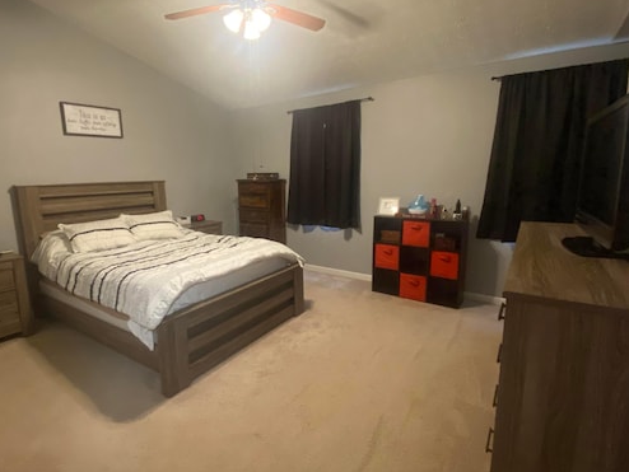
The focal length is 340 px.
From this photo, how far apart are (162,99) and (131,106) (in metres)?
0.43

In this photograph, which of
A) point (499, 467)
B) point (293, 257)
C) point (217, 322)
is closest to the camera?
point (499, 467)

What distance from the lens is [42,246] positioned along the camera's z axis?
2.89m

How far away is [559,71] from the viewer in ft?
10.0

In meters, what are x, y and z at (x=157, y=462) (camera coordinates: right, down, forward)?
(-0.76, 1.09, 1.60)

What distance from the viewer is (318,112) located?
4.26m

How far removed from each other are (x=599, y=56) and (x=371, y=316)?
9.21 feet

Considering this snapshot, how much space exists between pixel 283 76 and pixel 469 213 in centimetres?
250

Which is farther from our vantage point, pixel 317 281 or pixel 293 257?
pixel 317 281

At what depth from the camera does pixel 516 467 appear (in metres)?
1.07

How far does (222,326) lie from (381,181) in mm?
2542

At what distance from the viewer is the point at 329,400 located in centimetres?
211

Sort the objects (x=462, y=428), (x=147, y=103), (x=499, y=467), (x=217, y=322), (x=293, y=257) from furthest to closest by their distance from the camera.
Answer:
(x=147, y=103) > (x=293, y=257) > (x=217, y=322) > (x=462, y=428) > (x=499, y=467)

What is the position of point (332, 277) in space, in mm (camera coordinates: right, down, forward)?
(205, 532, 4467)

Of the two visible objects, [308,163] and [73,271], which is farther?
[308,163]

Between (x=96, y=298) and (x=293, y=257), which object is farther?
(x=293, y=257)

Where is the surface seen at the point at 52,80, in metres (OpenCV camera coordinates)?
(-2.52, -1.50, 3.04)

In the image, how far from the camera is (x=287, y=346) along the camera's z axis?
270cm

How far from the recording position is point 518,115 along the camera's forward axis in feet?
10.6

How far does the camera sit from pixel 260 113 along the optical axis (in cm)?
479

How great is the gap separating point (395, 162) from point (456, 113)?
2.46ft

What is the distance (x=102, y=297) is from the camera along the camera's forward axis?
87.7 inches

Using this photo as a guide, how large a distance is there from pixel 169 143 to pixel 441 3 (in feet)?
10.6
